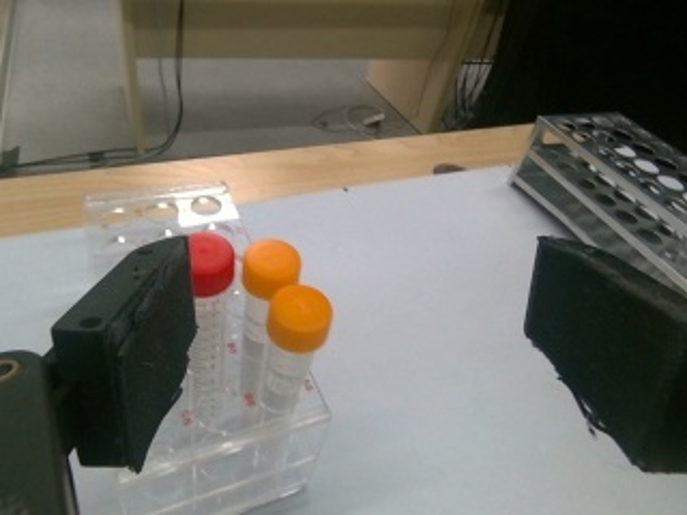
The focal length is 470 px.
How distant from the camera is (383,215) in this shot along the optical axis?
39.7 cm

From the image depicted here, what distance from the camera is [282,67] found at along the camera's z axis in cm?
228.6

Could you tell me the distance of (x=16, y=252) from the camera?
0.29 m

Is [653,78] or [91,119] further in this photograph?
[91,119]

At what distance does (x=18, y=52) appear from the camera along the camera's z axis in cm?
191.2

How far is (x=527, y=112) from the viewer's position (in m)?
1.48

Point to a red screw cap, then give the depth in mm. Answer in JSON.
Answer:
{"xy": [211, 265], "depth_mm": 147}

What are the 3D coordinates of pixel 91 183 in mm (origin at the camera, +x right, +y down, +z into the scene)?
(-218, -64, 387)

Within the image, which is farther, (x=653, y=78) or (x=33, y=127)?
(x=33, y=127)

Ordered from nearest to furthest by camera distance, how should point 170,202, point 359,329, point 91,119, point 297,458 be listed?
1. point 297,458
2. point 170,202
3. point 359,329
4. point 91,119

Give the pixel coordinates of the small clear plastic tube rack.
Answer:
[224,451]

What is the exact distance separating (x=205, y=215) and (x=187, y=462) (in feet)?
0.44

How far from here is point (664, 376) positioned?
7.0 centimetres

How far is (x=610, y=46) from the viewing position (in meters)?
1.18

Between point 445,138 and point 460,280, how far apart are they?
266mm

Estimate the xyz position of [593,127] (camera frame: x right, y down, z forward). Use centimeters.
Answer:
(22.5, -11.8, 43.5)

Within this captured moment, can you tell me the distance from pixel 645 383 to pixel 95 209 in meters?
0.24

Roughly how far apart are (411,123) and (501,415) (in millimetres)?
1882

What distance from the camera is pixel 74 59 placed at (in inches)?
77.22
